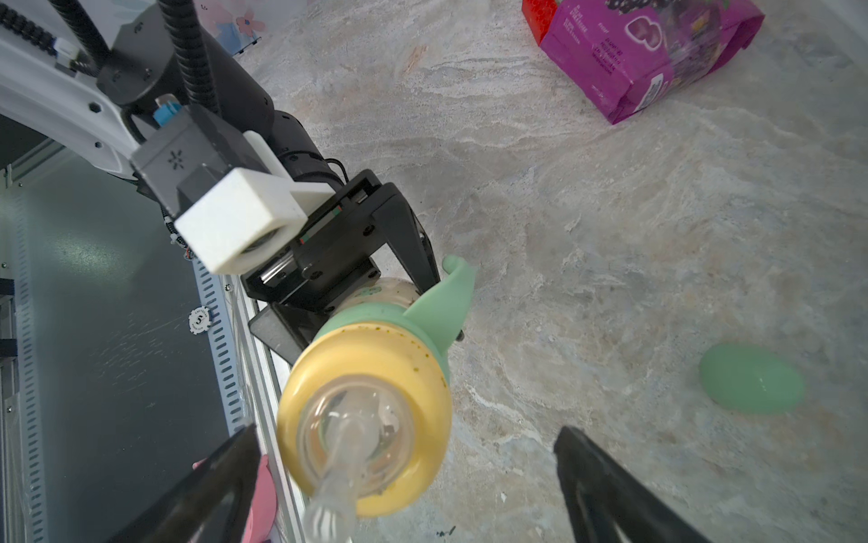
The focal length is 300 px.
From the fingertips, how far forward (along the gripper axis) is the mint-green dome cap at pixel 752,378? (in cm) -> 14.0 centimeters.
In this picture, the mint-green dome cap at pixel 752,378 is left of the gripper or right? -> Right.
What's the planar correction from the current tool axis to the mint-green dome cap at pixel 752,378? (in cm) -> 29.5 centimeters to the right / 11.0 centimeters down.
